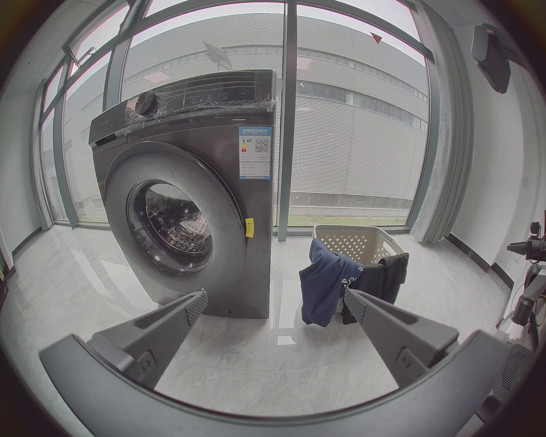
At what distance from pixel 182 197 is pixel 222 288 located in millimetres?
283

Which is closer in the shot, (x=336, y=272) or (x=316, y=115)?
(x=336, y=272)

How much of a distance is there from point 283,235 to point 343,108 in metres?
1.08

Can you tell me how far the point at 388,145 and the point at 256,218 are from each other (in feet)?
4.53

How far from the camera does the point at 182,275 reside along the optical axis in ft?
1.37

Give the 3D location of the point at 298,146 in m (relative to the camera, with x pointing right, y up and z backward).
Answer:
(0.186, 0.527, -1.008)

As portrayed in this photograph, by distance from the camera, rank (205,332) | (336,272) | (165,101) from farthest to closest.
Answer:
(205,332) → (336,272) → (165,101)

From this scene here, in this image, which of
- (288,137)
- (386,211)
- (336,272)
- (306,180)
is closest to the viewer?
(336,272)

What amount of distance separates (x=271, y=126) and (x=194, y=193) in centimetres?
21.4

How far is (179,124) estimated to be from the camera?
0.25 m

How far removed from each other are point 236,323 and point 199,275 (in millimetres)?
336

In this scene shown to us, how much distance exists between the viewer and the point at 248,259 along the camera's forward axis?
0.41 meters

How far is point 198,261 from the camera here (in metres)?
0.44

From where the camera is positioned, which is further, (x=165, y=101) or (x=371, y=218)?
(x=371, y=218)

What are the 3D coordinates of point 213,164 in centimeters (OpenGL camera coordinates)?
(-12.9, 11.7, -29.7)

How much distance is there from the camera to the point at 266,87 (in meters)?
0.23

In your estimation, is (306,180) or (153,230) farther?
(306,180)

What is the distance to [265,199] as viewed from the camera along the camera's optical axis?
33.8cm

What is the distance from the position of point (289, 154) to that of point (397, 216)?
1.39 m

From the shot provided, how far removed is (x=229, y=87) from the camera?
0.743ft

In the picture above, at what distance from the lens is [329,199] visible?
3.938 feet

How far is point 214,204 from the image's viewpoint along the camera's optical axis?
0.978 feet

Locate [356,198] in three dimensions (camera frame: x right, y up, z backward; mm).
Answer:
(746, 179, -1206)
